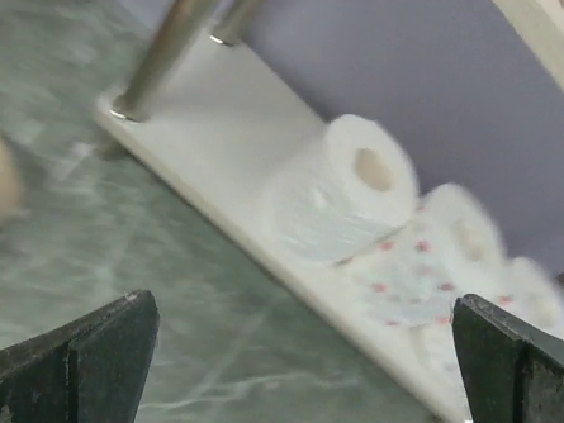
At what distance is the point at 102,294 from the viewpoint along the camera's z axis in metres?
0.411

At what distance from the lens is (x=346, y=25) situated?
51.6cm

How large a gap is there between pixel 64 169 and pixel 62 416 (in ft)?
1.259

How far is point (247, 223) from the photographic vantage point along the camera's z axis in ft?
1.457

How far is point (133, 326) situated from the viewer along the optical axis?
0.424ft

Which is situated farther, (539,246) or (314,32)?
(539,246)

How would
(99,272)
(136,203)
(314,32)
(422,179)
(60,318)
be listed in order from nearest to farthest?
(60,318), (99,272), (136,203), (314,32), (422,179)

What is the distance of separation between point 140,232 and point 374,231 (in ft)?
0.681

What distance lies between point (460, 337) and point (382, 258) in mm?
304

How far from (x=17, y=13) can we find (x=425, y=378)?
52.0 cm

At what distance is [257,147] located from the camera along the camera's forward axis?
491 mm

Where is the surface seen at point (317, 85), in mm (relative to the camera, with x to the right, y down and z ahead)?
(41, -143, 575)

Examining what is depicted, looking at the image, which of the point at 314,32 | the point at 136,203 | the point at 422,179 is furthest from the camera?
the point at 422,179

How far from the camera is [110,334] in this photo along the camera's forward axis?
116mm

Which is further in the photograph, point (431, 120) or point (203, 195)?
point (431, 120)

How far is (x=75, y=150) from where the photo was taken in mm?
456

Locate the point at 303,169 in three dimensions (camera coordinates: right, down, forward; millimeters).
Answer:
(18, -35, 417)

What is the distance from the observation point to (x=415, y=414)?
0.542 meters

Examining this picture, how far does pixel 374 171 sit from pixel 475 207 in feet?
0.356

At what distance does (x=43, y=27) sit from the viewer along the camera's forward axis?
49.5cm

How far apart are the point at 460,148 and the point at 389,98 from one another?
101mm

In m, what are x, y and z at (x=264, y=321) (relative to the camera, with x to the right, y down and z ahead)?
(-0.017, 0.107, 0.486)

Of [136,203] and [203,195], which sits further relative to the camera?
[136,203]
